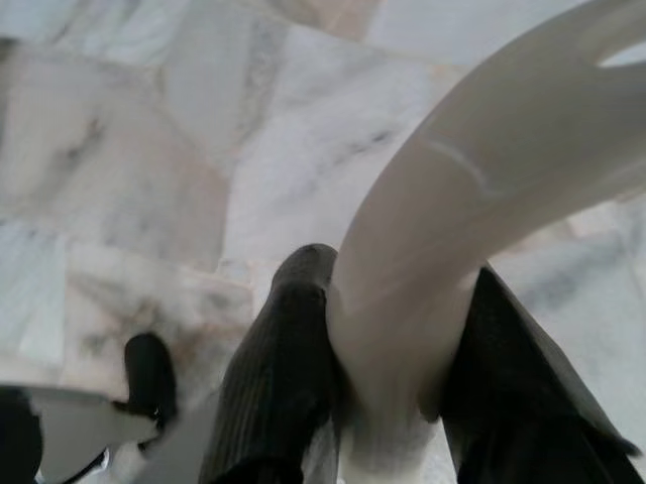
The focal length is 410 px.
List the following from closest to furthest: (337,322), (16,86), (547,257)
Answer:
(337,322), (547,257), (16,86)

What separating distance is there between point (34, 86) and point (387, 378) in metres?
0.996

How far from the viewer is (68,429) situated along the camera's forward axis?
0.398 m

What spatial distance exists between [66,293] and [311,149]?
1.552ft

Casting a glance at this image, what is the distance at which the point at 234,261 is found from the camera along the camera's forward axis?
66.5 cm

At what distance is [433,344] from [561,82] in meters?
0.046

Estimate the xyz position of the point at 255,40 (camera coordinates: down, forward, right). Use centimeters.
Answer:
(-34.7, 71.7, -12.0)

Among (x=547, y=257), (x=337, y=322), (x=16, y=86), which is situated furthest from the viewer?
(x=16, y=86)

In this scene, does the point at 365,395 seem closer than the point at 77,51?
Yes

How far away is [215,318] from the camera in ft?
2.155

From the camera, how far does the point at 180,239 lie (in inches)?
26.52

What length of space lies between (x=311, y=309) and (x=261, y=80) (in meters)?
0.709

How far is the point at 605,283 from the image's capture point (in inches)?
25.25

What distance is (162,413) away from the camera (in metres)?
0.608

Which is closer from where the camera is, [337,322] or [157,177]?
[337,322]

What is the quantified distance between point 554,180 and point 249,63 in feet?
2.382

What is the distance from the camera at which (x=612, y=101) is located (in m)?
0.062

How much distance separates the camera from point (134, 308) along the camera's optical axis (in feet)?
2.181

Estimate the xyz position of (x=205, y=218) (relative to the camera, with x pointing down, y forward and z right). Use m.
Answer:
(-0.032, 0.675, -0.197)

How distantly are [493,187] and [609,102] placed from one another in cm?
2.1

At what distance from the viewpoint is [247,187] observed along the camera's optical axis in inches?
26.69

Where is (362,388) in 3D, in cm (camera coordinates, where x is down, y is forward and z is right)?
(2.3, 6.3, 0.6)
